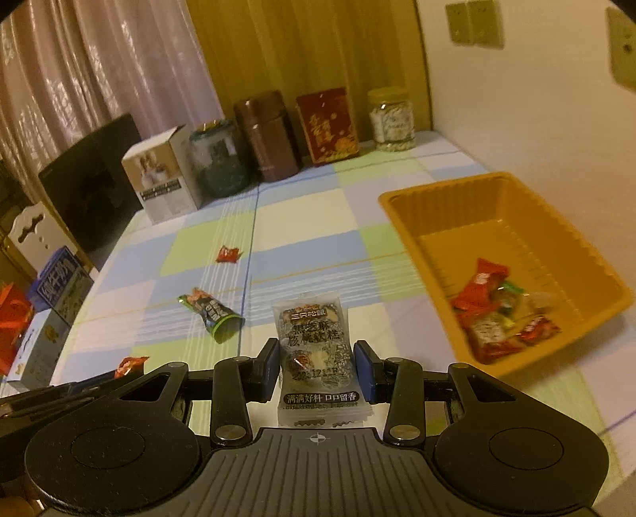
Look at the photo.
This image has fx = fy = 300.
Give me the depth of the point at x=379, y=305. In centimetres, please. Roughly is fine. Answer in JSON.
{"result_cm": 33}
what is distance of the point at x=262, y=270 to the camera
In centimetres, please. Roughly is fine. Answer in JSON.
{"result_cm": 42}
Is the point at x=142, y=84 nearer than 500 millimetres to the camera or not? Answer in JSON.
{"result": false}
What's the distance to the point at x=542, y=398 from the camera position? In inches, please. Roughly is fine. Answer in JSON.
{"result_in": 8}
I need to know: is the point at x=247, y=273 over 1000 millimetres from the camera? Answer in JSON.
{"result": false}
